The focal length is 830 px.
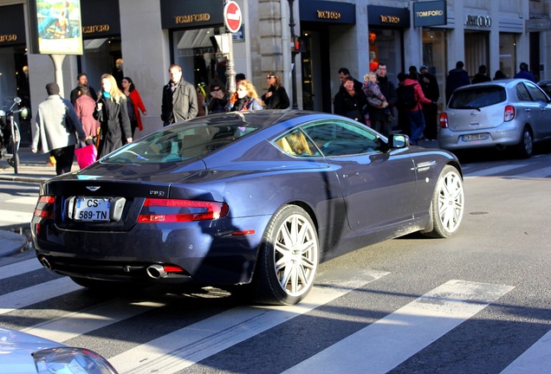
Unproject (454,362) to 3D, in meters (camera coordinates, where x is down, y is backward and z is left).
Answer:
(1.01, -4.75, -1.03)

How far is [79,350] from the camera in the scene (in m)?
3.04

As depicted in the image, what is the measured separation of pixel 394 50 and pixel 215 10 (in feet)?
24.9

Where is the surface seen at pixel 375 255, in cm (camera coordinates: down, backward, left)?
(65, -781, -94)

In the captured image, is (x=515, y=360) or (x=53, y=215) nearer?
(x=515, y=360)

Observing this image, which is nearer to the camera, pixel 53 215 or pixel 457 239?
pixel 53 215

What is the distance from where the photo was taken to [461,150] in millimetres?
17703

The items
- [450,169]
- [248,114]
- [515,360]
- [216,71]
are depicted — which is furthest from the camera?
[216,71]

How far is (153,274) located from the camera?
566 centimetres

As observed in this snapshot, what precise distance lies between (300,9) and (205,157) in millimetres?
15888

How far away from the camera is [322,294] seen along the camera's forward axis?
21.2 feet

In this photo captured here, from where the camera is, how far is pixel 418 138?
1867 centimetres

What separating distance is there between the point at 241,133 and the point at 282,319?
62.2 inches

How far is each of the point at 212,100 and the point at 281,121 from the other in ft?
24.7

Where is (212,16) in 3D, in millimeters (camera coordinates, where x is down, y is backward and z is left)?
(-4229, -20453, 1553)

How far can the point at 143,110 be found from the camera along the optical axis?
18234 millimetres

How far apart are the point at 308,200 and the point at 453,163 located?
2831mm

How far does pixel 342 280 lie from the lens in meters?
6.90

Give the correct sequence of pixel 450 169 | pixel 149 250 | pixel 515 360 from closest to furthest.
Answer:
pixel 515 360 → pixel 149 250 → pixel 450 169

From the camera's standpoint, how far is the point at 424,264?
7.32 meters

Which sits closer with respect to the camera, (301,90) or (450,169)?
(450,169)

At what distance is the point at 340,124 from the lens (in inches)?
290

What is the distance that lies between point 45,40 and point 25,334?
502 inches
